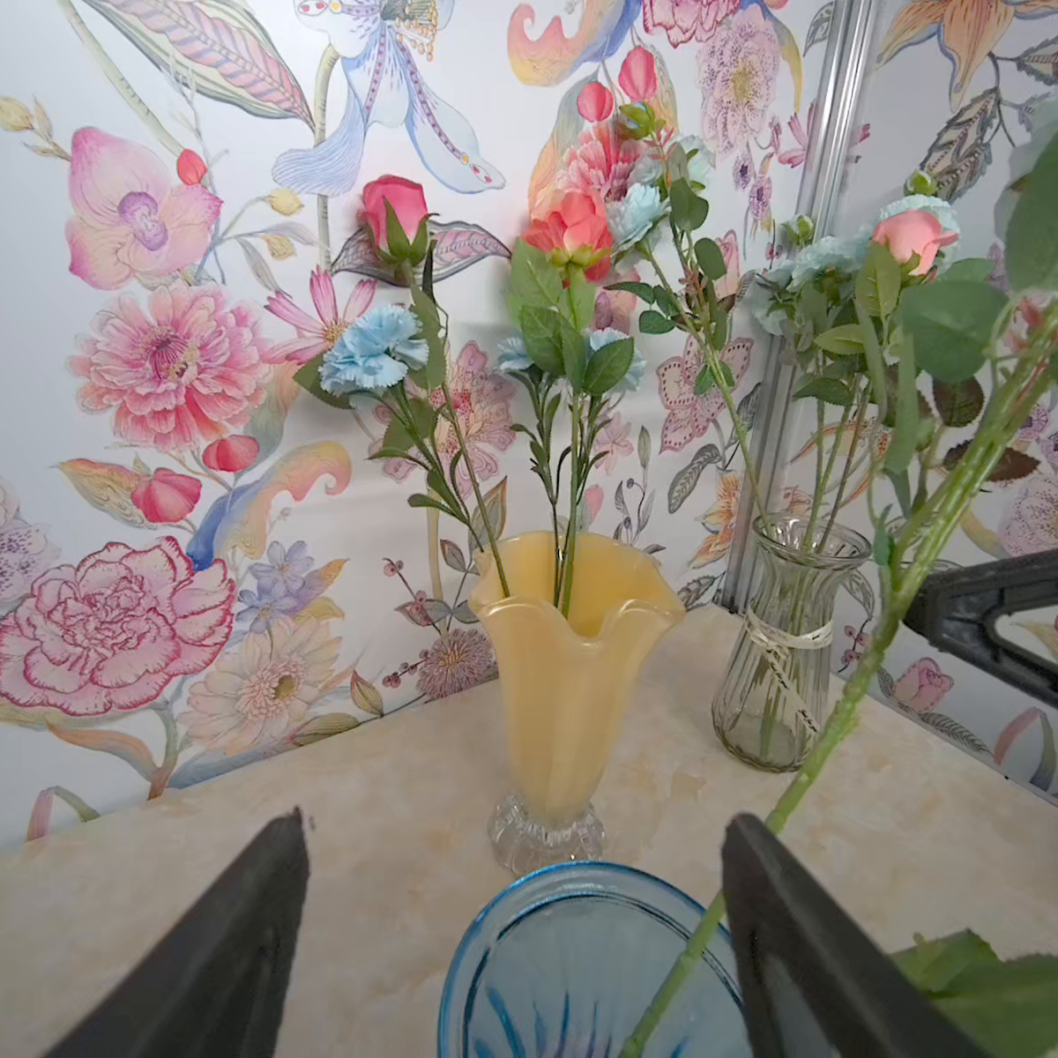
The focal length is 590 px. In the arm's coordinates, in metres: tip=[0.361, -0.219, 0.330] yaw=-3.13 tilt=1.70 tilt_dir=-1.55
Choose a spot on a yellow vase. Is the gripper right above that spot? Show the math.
Yellow vase: at (571, 678)
Spot straight below the gripper: below the picture
Offset right in the picture ≈ 0.040 m
Offset up in the picture ≈ 0.237 m
Picture right, in the arm's axes = (cos(yaw), sin(yaw)) = (cos(-3.13), sin(-3.13)) = (-1.000, -0.012)
Picture up, in the arm's axes = (-sin(yaw), cos(yaw)) = (0.012, -1.000)
Move = offset right · picture right + offset up · picture up = 0.040 · (-1.000, -0.012) + 0.237 · (0.012, -1.000) = (-0.037, -0.237) m
Goal = tip + move = (0.361, -0.219) + (-0.037, -0.237) = (0.324, -0.456) m
Length of the move = √((-0.037)² + (-0.237)²) = 0.240 m
Lined up (within 0.02 m)? 0.240 ≥ 0.02, so no
